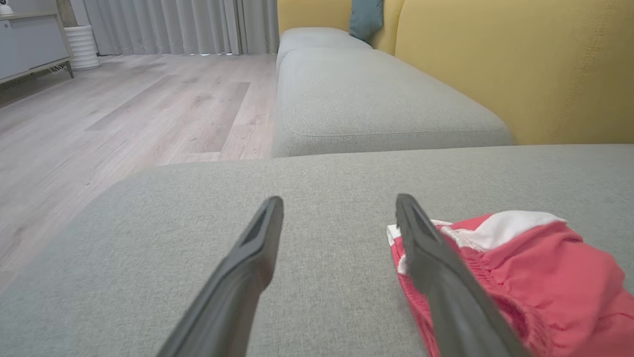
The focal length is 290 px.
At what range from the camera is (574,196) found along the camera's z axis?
313 mm

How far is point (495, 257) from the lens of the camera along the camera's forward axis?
7.81 inches

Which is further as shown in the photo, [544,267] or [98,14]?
[98,14]

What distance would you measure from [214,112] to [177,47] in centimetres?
228.2

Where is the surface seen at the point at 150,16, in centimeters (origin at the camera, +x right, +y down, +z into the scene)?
(-182.6, -177.7, 323.3)

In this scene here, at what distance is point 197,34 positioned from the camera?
3.335 m

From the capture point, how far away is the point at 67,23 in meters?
2.590

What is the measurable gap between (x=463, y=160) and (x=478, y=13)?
676 millimetres

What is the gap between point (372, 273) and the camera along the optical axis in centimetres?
23.7

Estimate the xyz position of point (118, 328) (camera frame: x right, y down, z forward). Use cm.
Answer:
(-14.3, 10.9, 21.2)

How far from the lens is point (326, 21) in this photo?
2561mm

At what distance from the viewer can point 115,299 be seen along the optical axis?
0.767 feet

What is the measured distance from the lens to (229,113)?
5.546 ft

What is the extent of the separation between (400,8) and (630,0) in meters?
1.150

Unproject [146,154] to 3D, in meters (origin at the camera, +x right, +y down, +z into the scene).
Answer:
(-0.720, -0.101, 1.268)

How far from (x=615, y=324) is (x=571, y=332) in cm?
4.1

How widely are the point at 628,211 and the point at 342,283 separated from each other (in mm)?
338

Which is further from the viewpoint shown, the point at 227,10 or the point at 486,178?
the point at 227,10

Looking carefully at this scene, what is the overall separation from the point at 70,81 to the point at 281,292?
2995 millimetres

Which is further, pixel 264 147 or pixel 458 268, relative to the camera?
pixel 264 147

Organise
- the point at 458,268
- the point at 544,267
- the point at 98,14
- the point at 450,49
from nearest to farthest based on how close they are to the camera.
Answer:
the point at 458,268
the point at 544,267
the point at 450,49
the point at 98,14

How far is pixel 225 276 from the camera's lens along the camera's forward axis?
0.072m

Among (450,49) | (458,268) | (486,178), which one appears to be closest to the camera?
(458,268)
